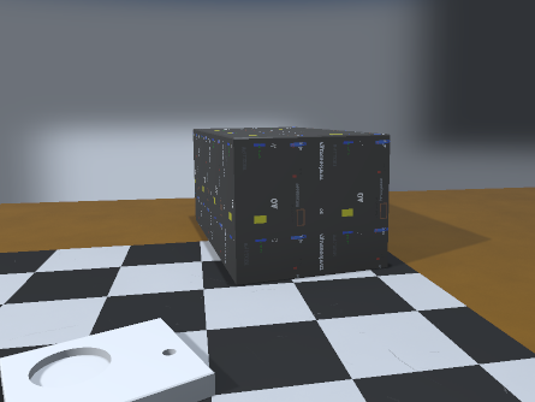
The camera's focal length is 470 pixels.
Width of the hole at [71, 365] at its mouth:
3.0 centimetres
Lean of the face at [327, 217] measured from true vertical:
0°
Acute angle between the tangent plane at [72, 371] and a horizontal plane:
0°
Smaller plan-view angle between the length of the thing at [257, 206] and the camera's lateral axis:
74°
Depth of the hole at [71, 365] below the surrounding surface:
0.4 centimetres
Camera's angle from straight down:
80°
